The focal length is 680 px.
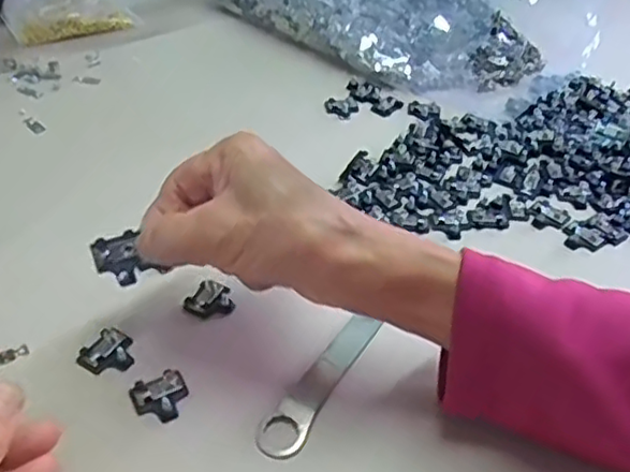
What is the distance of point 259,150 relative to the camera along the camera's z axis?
11.70 inches

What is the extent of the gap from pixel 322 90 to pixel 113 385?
0.29 metres

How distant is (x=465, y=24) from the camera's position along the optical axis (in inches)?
23.91

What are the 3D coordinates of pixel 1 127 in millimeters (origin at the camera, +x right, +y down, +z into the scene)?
(-216, -75, 479)

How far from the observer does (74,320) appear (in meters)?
0.35

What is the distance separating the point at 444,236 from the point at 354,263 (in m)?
0.15

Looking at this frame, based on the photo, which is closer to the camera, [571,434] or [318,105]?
[571,434]

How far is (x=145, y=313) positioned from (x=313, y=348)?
3.53 inches

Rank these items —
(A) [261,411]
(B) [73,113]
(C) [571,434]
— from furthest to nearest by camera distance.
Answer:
(B) [73,113] → (A) [261,411] → (C) [571,434]

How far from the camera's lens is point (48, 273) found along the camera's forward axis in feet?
1.24

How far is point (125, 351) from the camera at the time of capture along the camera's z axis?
335mm

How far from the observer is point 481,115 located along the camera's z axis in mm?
497

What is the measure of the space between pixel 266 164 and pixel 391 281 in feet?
0.24

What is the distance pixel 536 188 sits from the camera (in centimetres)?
44.3

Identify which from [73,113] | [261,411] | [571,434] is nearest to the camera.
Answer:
[571,434]

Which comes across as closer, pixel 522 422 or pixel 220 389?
pixel 522 422

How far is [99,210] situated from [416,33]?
1.064 ft

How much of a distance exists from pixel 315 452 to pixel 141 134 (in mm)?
263

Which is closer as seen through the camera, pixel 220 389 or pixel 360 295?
pixel 360 295

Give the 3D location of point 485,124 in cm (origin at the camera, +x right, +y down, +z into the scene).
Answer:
(12.3, -8.0, 48.7)

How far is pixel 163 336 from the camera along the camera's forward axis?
0.35m

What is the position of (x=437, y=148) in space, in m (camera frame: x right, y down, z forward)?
(0.084, -0.060, 0.465)

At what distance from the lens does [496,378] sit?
28.4 centimetres
